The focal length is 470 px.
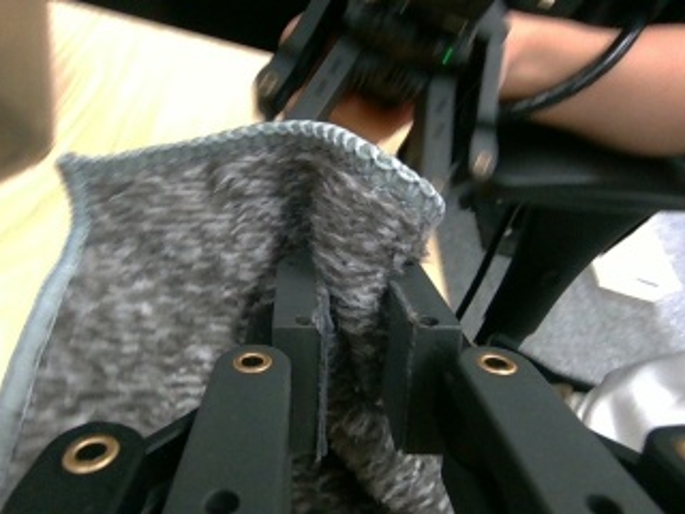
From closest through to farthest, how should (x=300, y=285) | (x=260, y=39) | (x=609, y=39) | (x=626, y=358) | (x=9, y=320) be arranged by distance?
(x=300, y=285) < (x=9, y=320) < (x=609, y=39) < (x=260, y=39) < (x=626, y=358)

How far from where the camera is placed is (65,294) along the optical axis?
3.84 inches

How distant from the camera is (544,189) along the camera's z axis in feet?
1.06

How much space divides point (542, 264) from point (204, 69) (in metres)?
0.36

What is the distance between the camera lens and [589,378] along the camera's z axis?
1203 mm

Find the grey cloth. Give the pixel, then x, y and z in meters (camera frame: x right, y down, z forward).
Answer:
(174,281), at (-0.039, 0.006, 0.105)

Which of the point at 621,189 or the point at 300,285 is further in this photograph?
the point at 621,189

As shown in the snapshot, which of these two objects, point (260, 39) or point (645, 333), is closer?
point (260, 39)

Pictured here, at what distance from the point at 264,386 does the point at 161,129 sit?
29.5 centimetres

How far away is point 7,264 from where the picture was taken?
21.7cm

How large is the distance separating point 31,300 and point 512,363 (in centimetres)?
22.2

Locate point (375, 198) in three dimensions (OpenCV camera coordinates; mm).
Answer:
(6, -11, 91)

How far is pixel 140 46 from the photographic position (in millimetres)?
372

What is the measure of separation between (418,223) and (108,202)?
65 millimetres

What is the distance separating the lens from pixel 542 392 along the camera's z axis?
0.07m

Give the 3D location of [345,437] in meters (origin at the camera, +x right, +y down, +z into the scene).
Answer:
(0.000, 0.038, 0.097)

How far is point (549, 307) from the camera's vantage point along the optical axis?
0.51 metres

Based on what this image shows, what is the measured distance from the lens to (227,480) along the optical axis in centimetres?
4.9
